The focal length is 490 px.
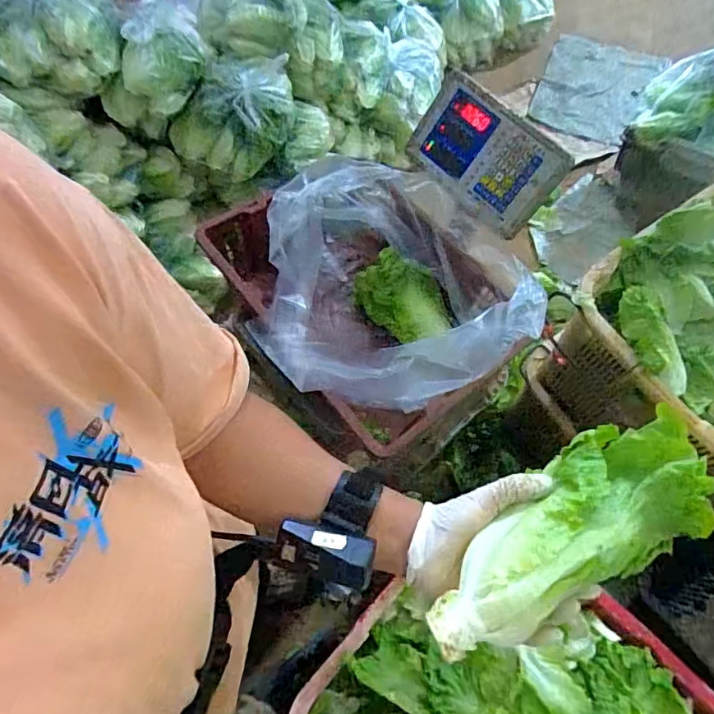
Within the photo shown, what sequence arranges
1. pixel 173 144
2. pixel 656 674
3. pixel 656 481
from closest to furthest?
pixel 656 481
pixel 656 674
pixel 173 144

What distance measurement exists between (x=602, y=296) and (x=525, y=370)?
0.350 meters

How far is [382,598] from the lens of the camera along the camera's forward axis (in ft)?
2.516

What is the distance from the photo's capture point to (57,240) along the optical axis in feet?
0.681

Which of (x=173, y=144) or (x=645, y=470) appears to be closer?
(x=645, y=470)

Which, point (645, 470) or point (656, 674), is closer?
point (645, 470)

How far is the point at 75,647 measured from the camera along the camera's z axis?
0.219 metres

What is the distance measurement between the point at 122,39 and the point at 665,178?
5.531 ft

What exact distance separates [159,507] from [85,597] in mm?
49

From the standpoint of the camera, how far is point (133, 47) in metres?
1.179

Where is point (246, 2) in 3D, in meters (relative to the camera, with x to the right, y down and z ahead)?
(-0.303, -0.991, 1.356)

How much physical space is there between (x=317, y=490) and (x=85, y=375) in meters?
0.206

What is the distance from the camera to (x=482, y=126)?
727 mm

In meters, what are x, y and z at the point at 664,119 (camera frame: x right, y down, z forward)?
(1.023, -0.789, 1.532)

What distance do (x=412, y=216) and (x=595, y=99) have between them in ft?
5.975

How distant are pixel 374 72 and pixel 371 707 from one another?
1.638m

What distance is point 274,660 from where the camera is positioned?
113.8 cm

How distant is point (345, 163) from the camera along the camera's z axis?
688 mm

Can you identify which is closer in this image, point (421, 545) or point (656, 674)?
point (421, 545)

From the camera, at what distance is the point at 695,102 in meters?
1.475

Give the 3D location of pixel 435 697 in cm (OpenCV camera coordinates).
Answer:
(10.8, 45.2, 66.7)

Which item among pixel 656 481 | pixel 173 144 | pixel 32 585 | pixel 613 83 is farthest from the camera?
pixel 613 83

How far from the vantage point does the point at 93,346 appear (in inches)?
9.10
